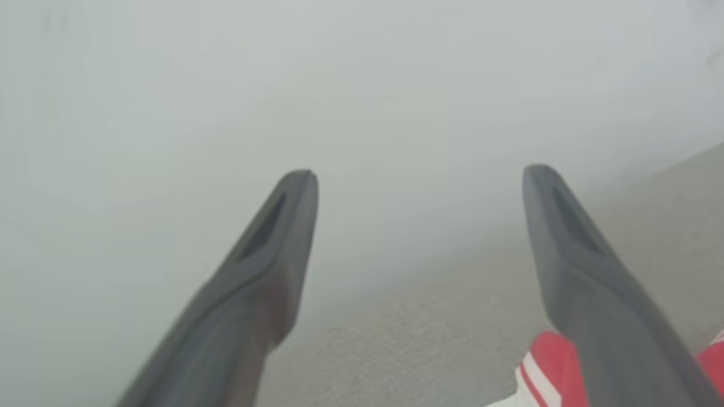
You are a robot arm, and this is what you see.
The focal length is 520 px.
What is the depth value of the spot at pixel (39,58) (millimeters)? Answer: 447 millimeters
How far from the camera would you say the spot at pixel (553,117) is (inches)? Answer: 23.5 inches
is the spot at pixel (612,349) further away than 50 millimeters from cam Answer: Yes
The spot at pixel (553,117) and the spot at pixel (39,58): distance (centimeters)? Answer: 51.1 centimeters
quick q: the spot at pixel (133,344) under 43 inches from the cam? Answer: Yes
